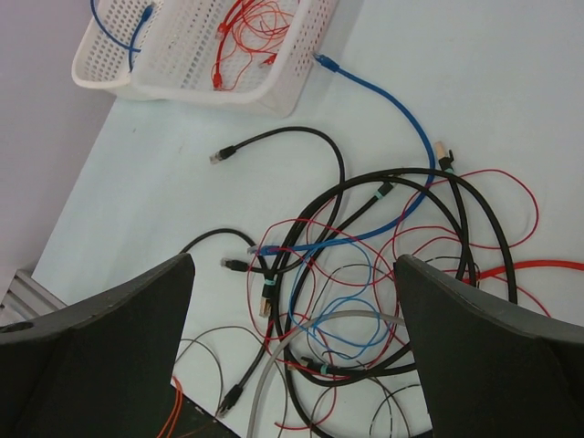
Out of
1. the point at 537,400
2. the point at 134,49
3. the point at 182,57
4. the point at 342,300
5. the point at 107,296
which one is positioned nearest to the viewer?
the point at 537,400

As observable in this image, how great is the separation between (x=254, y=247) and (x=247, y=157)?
141 millimetres

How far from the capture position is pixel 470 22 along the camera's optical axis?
0.416m

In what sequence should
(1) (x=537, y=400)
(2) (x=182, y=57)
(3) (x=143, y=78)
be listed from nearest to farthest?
(1) (x=537, y=400)
(3) (x=143, y=78)
(2) (x=182, y=57)

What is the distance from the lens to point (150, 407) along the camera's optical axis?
10.6cm

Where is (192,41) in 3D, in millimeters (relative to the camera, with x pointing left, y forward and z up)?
(166, 564, 286)

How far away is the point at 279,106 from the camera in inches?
17.97

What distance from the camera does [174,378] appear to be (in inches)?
17.94

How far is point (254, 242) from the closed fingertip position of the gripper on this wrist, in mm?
318

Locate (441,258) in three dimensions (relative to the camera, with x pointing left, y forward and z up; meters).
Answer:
(-0.145, 0.356, -0.037)

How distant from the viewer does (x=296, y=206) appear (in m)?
0.450

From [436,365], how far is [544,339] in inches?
1.95

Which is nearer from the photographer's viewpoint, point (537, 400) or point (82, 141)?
point (537, 400)

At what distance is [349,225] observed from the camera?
410 millimetres

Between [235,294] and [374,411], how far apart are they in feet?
0.687

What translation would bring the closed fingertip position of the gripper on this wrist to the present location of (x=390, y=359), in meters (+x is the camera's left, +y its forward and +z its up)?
(-0.089, 0.181, -0.111)

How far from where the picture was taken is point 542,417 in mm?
63

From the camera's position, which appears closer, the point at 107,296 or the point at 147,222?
the point at 107,296

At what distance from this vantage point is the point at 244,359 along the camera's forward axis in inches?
16.63

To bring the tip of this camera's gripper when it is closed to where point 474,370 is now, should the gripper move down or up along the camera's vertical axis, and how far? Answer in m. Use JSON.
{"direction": "down", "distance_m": 0.018}

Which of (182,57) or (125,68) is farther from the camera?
(125,68)

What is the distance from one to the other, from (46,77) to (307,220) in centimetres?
59.6

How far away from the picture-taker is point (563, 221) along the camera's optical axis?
32.0 cm

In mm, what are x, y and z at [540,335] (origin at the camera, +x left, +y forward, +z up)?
(-45, 65, -21)

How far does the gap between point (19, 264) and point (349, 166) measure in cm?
67.2

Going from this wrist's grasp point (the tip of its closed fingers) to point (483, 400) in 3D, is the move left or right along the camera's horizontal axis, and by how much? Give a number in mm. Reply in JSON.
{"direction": "right", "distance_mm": 43}

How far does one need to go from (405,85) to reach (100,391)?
0.442 metres
